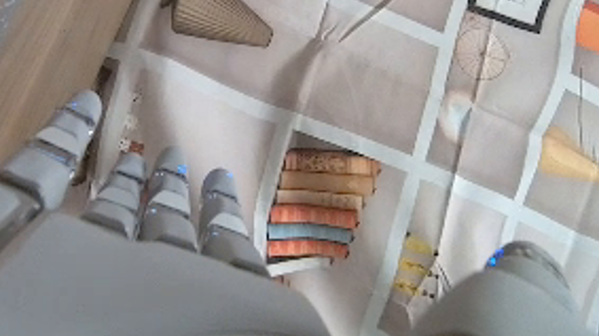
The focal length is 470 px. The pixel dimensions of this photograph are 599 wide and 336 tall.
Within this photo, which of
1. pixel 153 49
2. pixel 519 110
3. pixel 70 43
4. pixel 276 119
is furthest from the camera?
pixel 519 110

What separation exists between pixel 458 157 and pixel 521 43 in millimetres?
159

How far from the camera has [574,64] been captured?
0.626m

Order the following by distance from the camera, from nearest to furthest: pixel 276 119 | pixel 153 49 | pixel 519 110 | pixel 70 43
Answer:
pixel 70 43
pixel 153 49
pixel 276 119
pixel 519 110

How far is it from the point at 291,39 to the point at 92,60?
0.760ft

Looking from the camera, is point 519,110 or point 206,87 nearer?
point 206,87

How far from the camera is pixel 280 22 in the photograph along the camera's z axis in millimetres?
547

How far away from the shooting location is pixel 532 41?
2.032ft

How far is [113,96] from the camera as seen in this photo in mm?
484

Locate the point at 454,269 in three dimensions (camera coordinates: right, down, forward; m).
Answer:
(0.166, 0.103, 0.573)

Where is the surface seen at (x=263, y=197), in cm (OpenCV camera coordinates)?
(-4.5, 3.1, 55.0)

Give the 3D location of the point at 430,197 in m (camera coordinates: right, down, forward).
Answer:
(0.142, 0.029, 0.567)

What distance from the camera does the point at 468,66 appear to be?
1.947ft

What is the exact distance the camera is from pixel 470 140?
58.5cm

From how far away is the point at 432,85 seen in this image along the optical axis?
1.900 ft

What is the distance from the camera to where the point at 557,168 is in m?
0.629

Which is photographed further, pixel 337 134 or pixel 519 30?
pixel 519 30

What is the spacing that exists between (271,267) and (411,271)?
156 millimetres

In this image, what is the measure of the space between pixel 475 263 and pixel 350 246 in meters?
0.141

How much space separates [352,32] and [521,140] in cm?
23.1

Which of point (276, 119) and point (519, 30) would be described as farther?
point (519, 30)

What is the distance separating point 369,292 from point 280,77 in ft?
0.825

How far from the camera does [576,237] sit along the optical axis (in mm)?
650
